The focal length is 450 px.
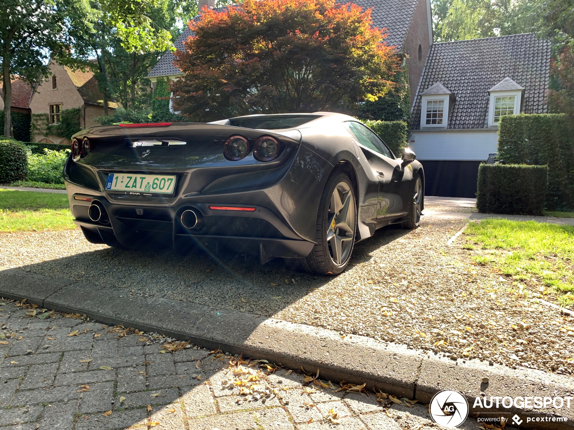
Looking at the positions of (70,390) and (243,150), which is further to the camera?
(243,150)

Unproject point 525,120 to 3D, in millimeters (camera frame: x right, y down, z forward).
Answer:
(5618, -2215, 10508)

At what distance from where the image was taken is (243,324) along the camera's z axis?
2602 mm

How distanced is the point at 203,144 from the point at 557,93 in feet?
37.0

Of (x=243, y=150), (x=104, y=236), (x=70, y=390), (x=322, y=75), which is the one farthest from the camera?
(x=322, y=75)

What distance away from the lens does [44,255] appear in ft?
13.7

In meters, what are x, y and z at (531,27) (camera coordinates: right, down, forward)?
(16.60, -12.74, 30.33)

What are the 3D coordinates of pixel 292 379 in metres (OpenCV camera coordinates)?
(0.03, 0.81, 2.19)

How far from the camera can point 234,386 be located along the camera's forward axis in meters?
2.10

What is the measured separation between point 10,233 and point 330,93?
30.5 feet

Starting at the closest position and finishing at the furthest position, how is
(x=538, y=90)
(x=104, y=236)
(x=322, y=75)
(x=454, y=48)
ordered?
(x=104, y=236), (x=322, y=75), (x=538, y=90), (x=454, y=48)

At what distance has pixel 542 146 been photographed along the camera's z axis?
1043cm

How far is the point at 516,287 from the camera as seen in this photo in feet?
10.7

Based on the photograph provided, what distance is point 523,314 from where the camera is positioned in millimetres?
2762

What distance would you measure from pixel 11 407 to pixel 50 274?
6.07 ft

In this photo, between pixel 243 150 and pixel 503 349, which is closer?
pixel 503 349

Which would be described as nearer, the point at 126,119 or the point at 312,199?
the point at 312,199

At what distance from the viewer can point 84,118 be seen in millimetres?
36375

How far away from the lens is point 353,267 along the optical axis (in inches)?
153

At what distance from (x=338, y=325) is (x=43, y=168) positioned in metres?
15.3

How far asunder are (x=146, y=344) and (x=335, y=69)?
10635 millimetres

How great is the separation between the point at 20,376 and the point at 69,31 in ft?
103

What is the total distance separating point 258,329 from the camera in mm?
2529
